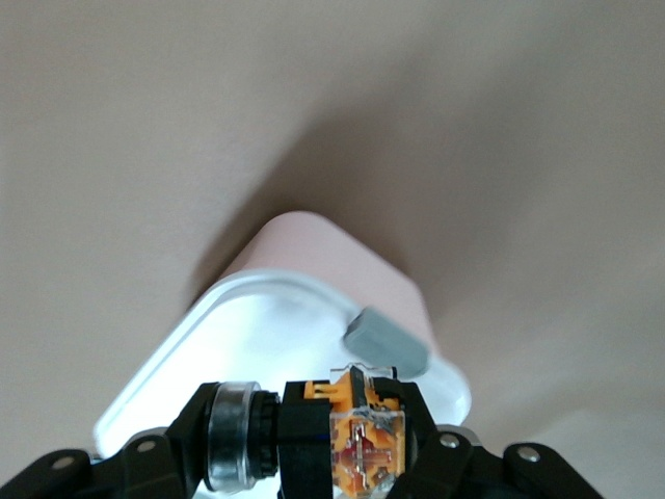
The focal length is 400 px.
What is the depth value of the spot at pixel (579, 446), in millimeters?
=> 607 mm
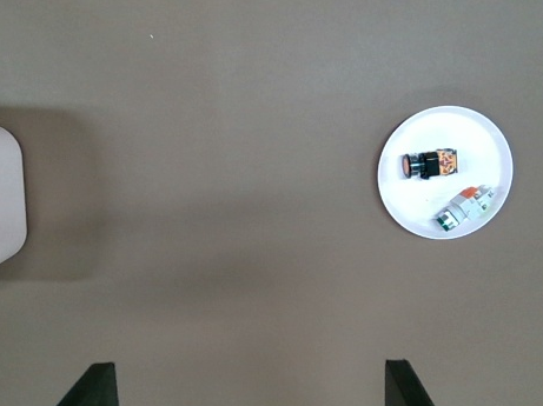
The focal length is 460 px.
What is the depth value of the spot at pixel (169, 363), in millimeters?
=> 708 mm
